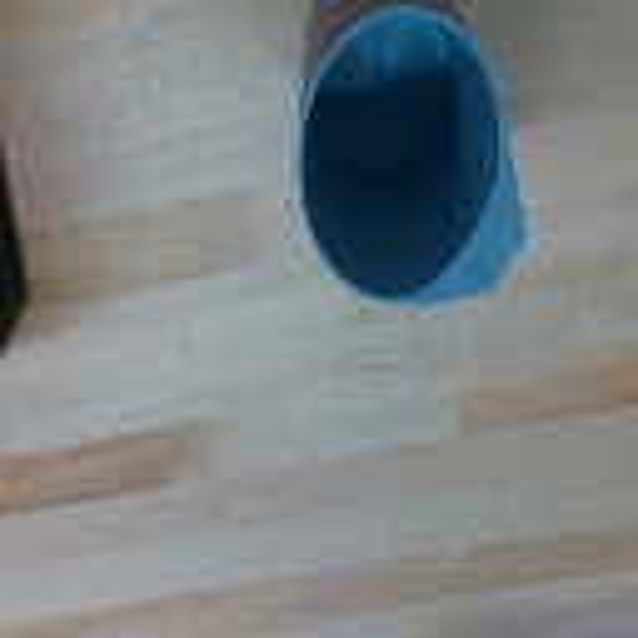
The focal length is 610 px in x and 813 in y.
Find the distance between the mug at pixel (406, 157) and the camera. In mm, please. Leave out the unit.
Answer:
339
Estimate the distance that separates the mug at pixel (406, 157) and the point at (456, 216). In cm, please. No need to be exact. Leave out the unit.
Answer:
8
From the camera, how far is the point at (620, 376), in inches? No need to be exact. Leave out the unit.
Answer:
15
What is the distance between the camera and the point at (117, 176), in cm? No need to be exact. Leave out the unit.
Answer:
34
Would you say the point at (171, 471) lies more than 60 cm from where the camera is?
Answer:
No
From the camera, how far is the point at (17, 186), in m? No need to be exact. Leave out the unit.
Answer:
0.34
